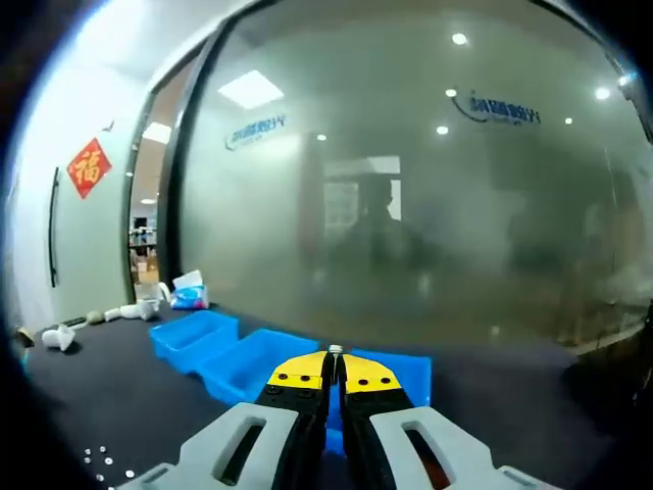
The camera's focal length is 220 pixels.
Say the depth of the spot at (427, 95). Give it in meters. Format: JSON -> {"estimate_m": 0.350}
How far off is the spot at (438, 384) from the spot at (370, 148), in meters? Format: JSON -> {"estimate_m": 0.452}
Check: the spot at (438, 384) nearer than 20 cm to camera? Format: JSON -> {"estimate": false}
